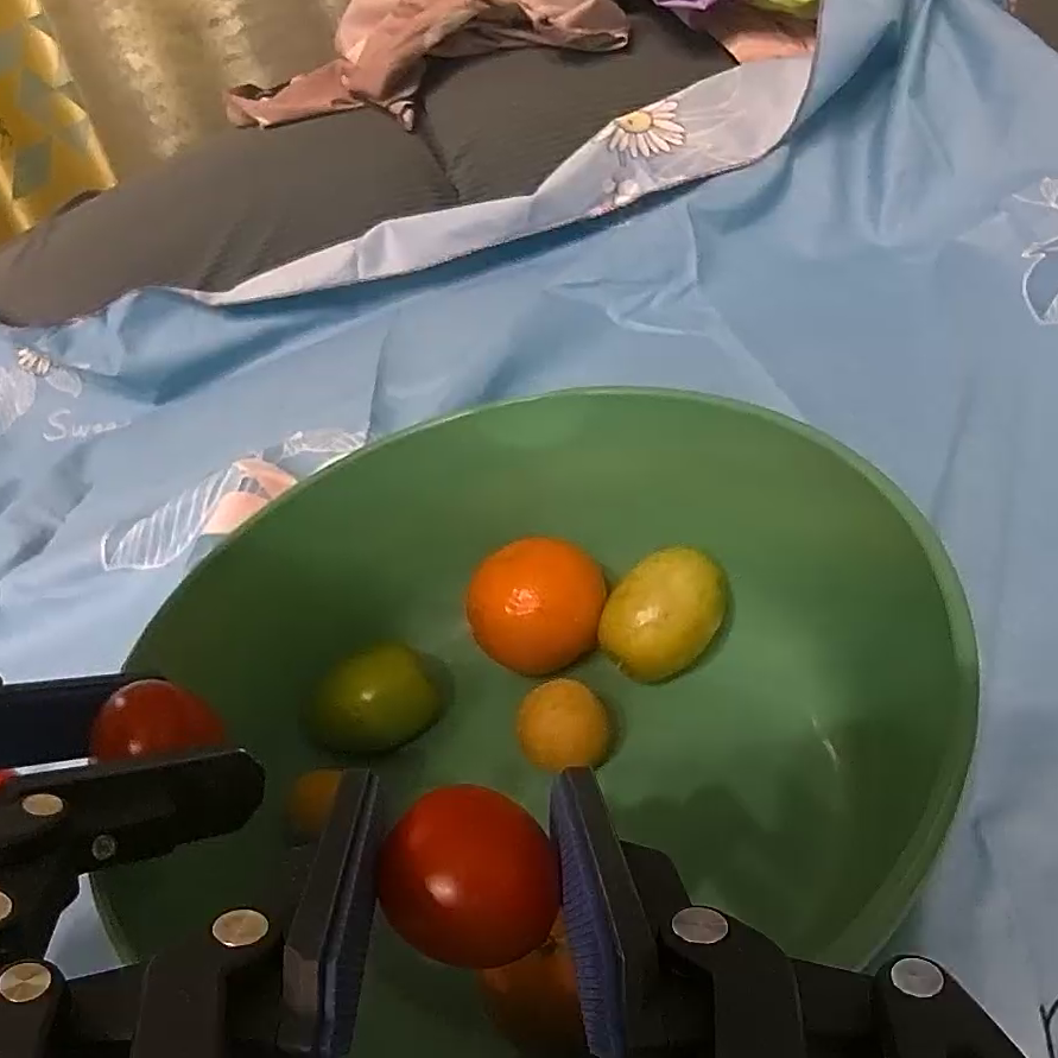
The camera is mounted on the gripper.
Query: Quick one: in the image, is the green bowl seen at (798, 770) down or up from the orange fruit seen at (533, 597)?
Result: Down.
Query: Is the orange fruit seen at (533, 597) narrow enough for a 20 mm grip? Reply YES or NO.
Result: NO.
Query: Left or right: which way does the green tomato seen at (375, 699) travel to reach the green bowl seen at (798, 770) in this shot?
Result: Right.
Query: in the image, relative to the orange fruit seen at (533, 597), is the green bowl seen at (798, 770) left or right?
Result: Right.
Query: Considering the gripper fingers open to 24 mm, is the green tomato seen at (375, 699) too wide to fit between them? Reply YES or NO.
Result: YES.
